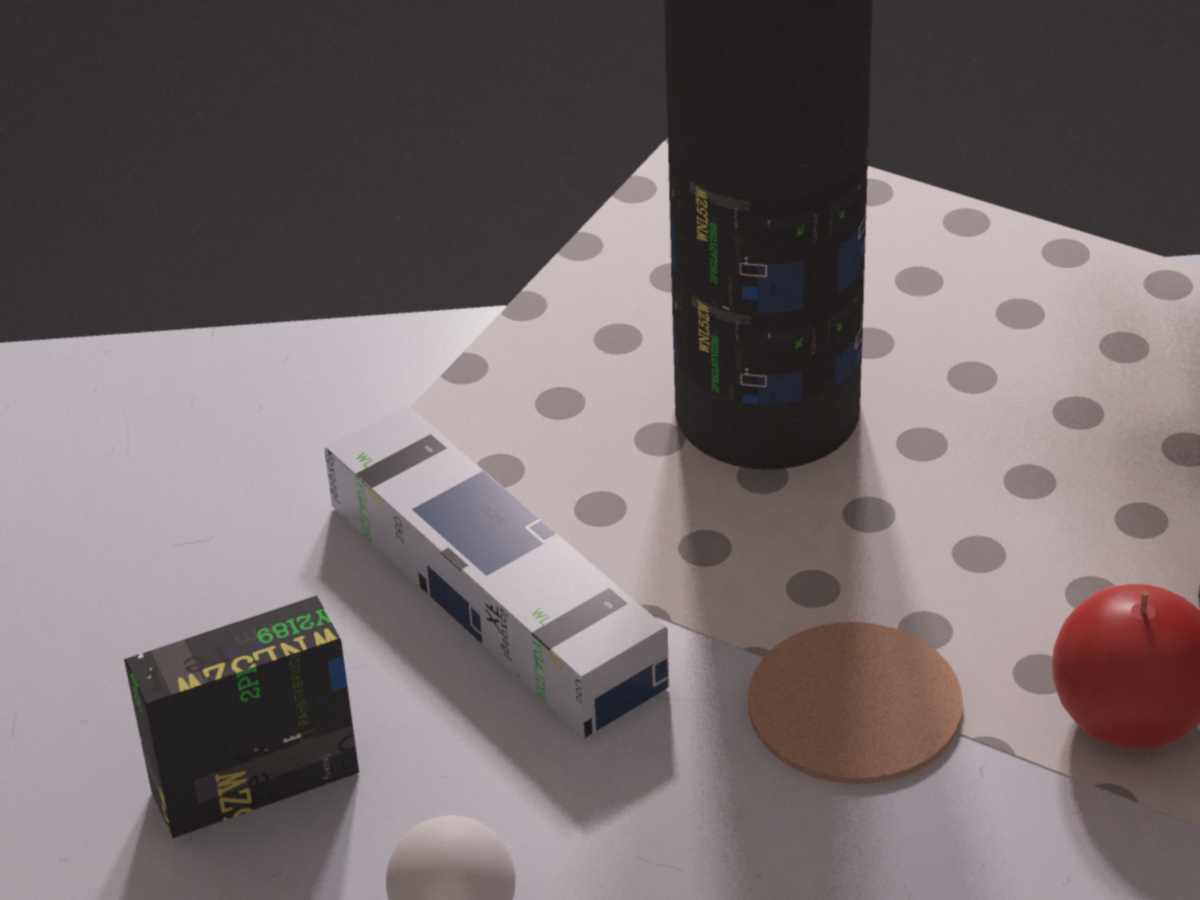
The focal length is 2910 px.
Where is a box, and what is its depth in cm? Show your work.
Pixel: (499, 570)
Opposite edges: (452, 615), (540, 520)
Apparent span = √((540 − 452)² + (615 − 520)²) = 129 px
Actual span ≈ 5.7 cm
Distance = focal length × actual span ÷ apparent span = 2910 × 5.7 ÷ 129 = 128.6 cm
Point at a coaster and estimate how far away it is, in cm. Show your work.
Pixel: (855, 703)
Opposite edges: (748, 703), (962, 703)
Apparent span = 962 − 748 = 214 px
Actual span ≈ 9.0 cm
Distance = focal length × actual span ÷ apparent span = 2910 × 9.0 ÷ 214 = 122.4 cm
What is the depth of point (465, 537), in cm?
126.9
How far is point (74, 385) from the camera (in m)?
1.415
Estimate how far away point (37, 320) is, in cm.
289.1
